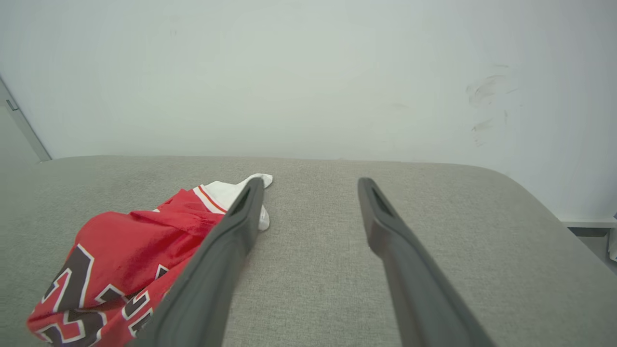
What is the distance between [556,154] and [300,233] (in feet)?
2.475

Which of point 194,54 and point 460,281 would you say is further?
point 194,54

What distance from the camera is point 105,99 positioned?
663 millimetres

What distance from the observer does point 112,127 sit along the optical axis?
0.709 meters

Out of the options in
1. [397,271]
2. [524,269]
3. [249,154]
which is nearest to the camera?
[397,271]

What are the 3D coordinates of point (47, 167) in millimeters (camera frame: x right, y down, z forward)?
(-601, -7, 513)

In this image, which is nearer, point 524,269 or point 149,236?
point 149,236

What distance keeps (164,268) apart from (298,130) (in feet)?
1.611

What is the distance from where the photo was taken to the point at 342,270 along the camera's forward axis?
0.839ft

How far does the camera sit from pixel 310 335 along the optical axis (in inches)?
8.00

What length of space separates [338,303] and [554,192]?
824 mm

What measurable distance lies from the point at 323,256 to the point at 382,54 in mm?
475

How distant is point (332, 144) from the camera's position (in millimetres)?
659

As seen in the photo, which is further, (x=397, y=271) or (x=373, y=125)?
(x=373, y=125)

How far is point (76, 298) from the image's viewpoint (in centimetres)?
17.2

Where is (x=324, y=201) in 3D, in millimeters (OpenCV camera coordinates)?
(26, 47, 357)

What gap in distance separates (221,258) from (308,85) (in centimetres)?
56.8

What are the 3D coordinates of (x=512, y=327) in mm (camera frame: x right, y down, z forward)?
(188, 145, 204)

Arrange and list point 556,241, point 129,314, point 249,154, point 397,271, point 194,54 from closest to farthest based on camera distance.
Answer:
point 397,271 → point 129,314 → point 556,241 → point 194,54 → point 249,154

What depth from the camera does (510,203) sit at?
356 mm

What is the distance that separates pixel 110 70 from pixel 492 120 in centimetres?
101.3

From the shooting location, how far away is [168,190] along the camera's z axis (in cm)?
39.3

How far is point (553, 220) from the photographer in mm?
332
